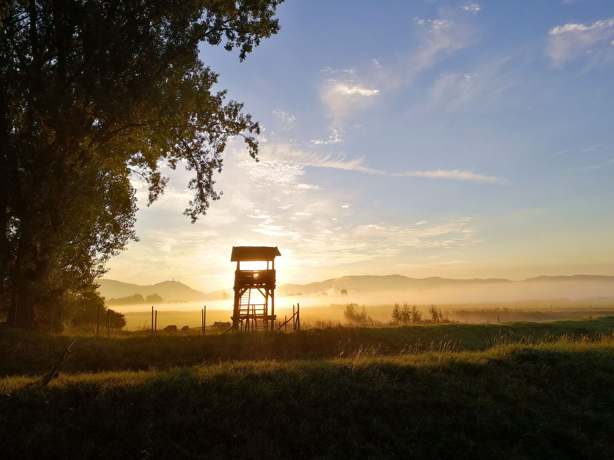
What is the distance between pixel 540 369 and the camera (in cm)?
1191

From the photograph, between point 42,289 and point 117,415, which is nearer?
point 117,415

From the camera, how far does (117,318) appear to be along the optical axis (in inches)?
1441

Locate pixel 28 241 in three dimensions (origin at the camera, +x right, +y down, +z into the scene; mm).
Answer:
(-15465, 623, 20125)

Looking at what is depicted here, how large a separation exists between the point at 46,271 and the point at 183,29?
52.4 ft

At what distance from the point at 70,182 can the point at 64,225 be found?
2407 millimetres

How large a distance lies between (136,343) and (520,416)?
1980 centimetres

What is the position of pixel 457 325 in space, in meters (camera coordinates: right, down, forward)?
(13.43, 8.53, 32.44)

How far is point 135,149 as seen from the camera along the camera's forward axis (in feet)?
82.6

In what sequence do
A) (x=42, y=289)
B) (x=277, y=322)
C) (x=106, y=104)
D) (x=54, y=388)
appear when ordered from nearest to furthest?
(x=54, y=388) → (x=106, y=104) → (x=42, y=289) → (x=277, y=322)

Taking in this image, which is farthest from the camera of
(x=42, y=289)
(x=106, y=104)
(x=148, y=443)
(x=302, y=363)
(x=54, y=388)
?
(x=42, y=289)

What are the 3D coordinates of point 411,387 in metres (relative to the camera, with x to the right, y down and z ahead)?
(2.87, 4.34, 9.99)

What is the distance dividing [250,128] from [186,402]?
66.2 feet

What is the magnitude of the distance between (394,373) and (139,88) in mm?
18512

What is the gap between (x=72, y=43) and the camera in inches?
779

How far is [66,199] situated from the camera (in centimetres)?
1989

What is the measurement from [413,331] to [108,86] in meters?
26.9

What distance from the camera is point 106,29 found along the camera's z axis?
18797 mm

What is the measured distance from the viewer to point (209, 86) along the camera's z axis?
2433cm

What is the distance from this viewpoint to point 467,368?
11.6 m

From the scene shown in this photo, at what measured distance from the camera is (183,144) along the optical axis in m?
25.2

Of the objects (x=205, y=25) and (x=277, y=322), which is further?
(x=277, y=322)

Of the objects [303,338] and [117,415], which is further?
[303,338]
